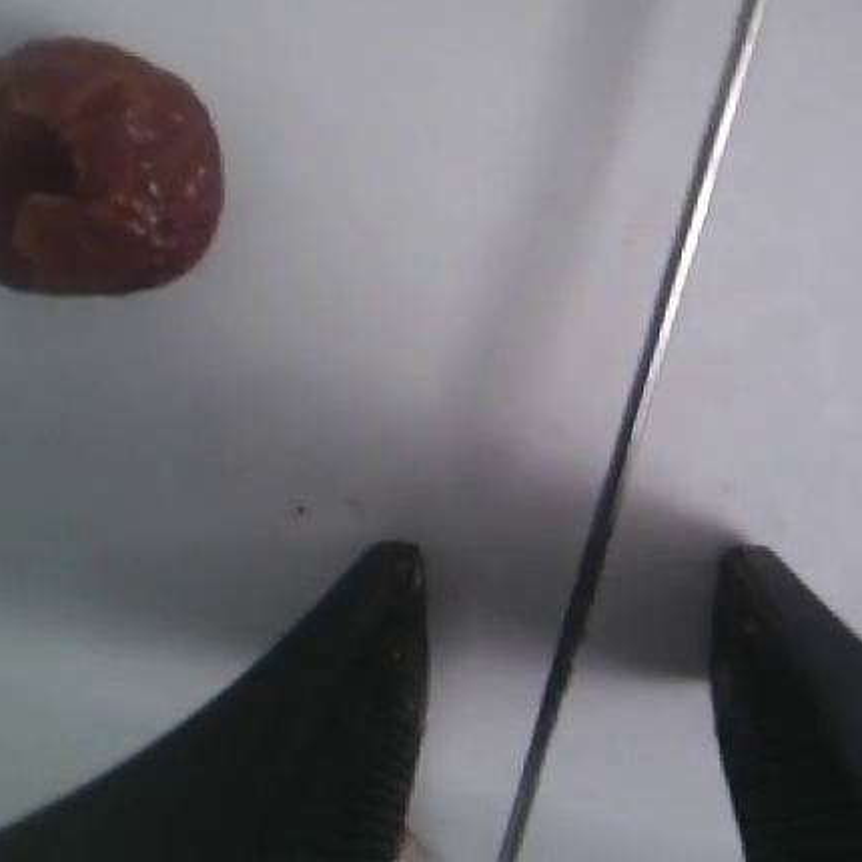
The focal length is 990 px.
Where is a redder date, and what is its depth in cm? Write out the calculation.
Position in the image: (77, 155)
Endpoints: (78, 41), (78, 293)
Span in the image = 293 − 41 = 252 px
Physical span ≈ 2.3 cm
Depth = focal length × physical span ÷ span in the image = 990 × 2.3 ÷ 252 = 9.0 cm
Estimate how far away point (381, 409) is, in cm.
11.4
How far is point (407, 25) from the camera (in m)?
0.104
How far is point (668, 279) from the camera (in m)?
0.110
